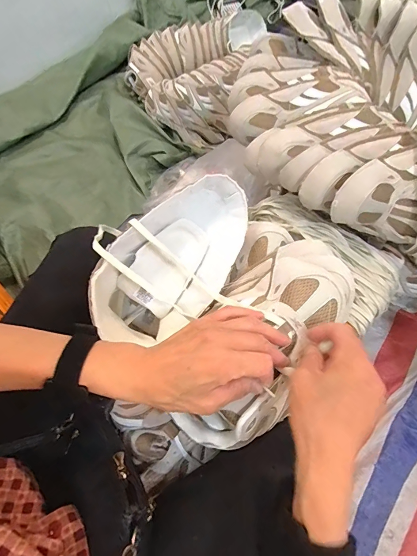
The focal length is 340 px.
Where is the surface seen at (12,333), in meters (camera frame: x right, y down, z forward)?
(-0.170, 0.048, 0.291)

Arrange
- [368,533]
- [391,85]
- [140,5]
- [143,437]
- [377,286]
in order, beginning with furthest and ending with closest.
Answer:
[140,5] → [368,533] → [391,85] → [377,286] → [143,437]

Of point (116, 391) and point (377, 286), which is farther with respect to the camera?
point (377, 286)

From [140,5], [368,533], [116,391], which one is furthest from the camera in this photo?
[140,5]

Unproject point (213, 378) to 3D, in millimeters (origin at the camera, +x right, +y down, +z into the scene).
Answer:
(4, 80, 270)

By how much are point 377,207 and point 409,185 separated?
0.057m

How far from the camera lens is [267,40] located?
646mm

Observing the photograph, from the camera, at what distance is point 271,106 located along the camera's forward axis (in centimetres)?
56.8

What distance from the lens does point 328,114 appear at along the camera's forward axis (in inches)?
20.54

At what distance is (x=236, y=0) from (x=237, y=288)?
137.9 cm

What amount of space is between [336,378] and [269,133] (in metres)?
0.415

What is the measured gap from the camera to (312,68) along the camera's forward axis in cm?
59.5

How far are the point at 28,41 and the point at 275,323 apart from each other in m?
1.306

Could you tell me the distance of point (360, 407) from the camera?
25.5cm

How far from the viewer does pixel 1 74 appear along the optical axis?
1.161 meters

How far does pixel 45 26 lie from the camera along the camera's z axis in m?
1.090

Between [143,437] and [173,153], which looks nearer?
[143,437]

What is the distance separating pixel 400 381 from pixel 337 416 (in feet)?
2.186

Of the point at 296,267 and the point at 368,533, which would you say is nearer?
the point at 296,267

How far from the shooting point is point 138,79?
1.025m

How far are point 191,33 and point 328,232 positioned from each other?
87.6 cm

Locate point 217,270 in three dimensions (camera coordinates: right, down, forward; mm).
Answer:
(12, -10, 453)

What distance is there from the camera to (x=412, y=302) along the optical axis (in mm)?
819
